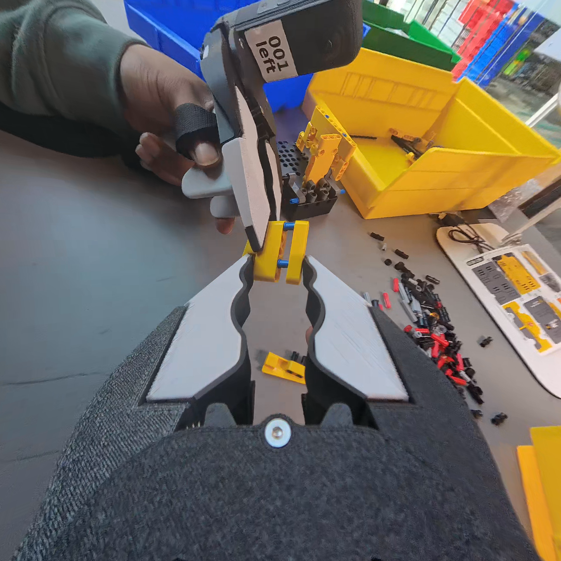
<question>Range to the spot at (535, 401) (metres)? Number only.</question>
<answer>0.228</answer>
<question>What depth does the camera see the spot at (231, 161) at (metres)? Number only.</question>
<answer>0.138</answer>
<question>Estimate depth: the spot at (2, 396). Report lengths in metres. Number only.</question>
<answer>0.128</answer>
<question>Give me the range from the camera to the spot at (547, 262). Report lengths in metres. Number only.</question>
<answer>0.368</answer>
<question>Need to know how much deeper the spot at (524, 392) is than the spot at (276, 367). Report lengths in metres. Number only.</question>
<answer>0.058</answer>
